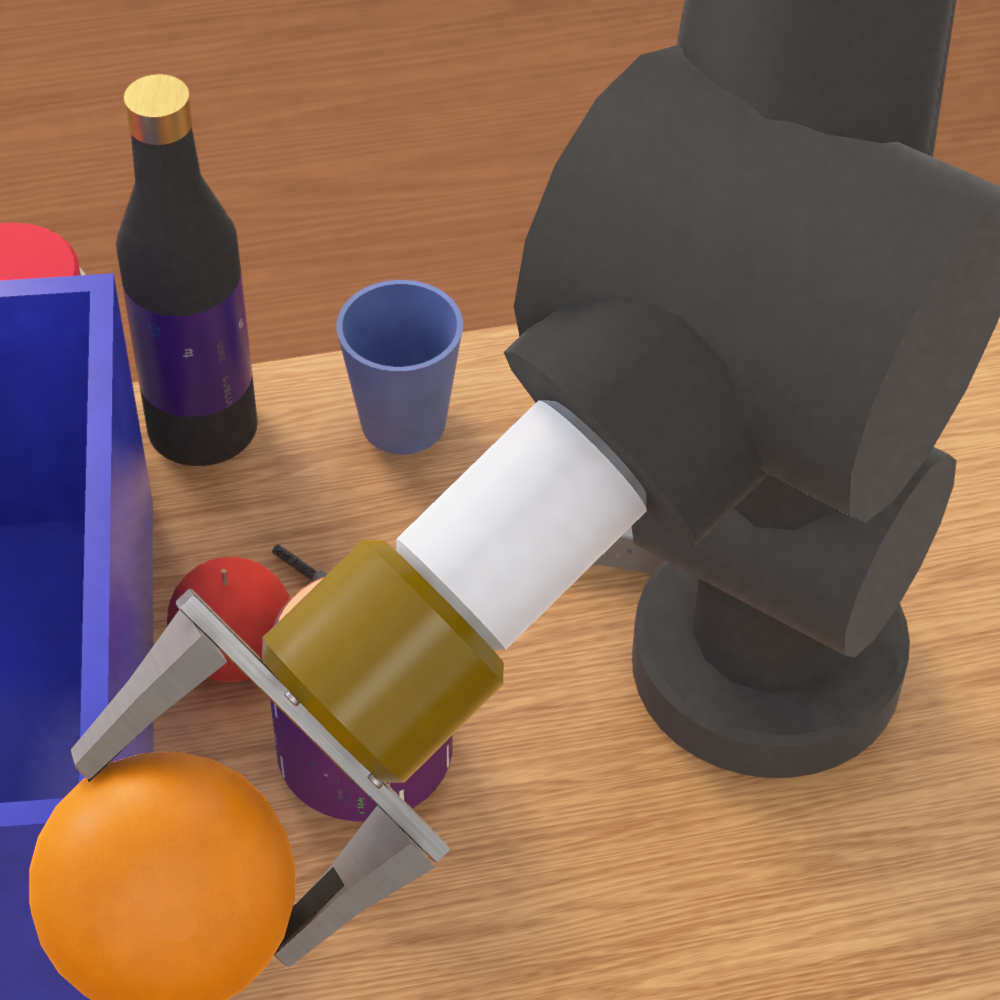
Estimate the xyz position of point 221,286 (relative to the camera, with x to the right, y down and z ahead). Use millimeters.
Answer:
(-138, -106, 1139)

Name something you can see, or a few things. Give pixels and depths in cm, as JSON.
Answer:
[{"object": "bolt", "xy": [297, 563], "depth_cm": 117.9}, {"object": "cup", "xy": [401, 340], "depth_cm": 123.5}]

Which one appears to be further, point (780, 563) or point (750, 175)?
point (780, 563)

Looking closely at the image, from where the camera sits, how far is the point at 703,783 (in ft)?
3.621

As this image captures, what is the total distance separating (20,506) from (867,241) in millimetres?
675

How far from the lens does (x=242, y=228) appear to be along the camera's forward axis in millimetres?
2559

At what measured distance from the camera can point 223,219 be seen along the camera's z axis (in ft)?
3.706

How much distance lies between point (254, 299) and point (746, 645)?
1494 millimetres

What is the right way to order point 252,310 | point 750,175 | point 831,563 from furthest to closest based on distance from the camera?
1. point 252,310
2. point 831,563
3. point 750,175

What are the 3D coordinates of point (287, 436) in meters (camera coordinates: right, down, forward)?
(-0.115, -0.034, 1.243)

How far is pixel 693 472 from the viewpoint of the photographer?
0.633 m

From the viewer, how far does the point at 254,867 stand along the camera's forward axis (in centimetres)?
62.4

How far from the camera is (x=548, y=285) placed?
65.1 centimetres

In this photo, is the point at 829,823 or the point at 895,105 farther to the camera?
the point at 829,823

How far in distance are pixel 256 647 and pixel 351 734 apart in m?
0.483

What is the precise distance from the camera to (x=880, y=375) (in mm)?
606

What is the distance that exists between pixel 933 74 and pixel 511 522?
7.10 inches

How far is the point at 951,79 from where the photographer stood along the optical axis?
2.731 meters
